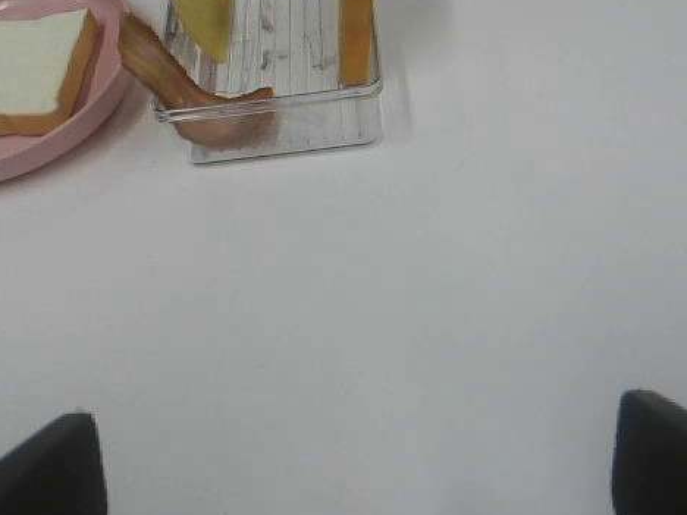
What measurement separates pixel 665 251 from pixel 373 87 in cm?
17.6

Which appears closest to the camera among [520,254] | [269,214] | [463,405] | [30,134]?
[463,405]

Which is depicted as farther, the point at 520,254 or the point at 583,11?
the point at 583,11

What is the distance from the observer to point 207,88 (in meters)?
0.495

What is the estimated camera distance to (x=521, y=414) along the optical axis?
0.338 m

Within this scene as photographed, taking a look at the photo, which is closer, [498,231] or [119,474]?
[119,474]

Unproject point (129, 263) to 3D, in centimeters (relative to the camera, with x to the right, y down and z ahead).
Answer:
(-12.1, 0.3, 41.8)

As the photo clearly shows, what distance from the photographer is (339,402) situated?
13.87 inches

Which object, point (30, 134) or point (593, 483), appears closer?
point (593, 483)

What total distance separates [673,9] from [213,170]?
313 mm

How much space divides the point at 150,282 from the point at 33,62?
187mm

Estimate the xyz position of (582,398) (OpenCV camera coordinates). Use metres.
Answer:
(0.110, 0.065, 0.338)

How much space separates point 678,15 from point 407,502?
35.8 cm

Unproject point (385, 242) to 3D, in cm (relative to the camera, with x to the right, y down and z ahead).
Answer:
(2.3, -0.8, 40.3)

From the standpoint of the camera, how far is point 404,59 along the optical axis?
1.597 ft

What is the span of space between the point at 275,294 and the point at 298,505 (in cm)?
11.3

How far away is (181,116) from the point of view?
1.359 ft

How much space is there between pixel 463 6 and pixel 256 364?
29.6 centimetres

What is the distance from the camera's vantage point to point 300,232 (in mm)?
415

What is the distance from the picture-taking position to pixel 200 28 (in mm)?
495

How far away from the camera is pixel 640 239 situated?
384 millimetres

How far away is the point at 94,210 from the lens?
44.4 centimetres

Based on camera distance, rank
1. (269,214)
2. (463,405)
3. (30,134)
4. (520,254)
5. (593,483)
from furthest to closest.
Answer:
1. (30,134)
2. (269,214)
3. (520,254)
4. (463,405)
5. (593,483)
